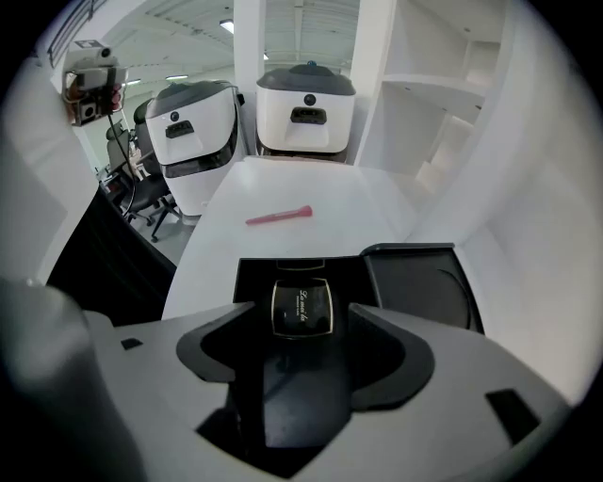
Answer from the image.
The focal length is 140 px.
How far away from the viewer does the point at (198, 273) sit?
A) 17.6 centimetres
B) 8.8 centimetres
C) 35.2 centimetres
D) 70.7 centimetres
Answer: A
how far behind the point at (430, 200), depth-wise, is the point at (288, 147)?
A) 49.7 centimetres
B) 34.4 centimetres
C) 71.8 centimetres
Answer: B
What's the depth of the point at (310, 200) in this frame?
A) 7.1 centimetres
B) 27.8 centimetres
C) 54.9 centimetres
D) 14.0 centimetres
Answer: B
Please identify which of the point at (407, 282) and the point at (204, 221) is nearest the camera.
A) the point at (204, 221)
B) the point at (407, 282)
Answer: B
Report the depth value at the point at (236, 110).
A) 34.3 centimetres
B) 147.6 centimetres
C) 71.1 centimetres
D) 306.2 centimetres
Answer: C
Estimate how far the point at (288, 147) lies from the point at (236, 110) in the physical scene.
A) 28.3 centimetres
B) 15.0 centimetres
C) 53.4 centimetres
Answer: C
